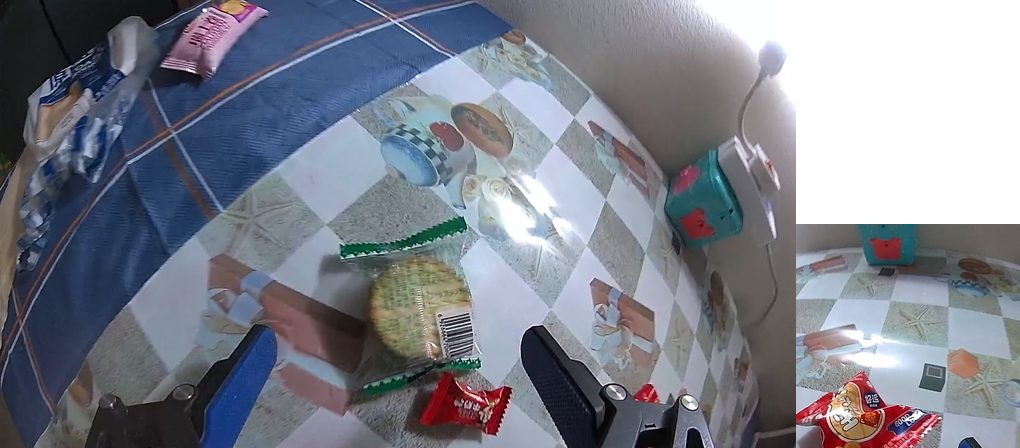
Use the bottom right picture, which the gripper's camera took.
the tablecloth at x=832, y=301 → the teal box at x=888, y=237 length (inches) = 4.4
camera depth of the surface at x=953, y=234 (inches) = 12.3
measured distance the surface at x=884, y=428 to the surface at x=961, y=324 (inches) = 5.7
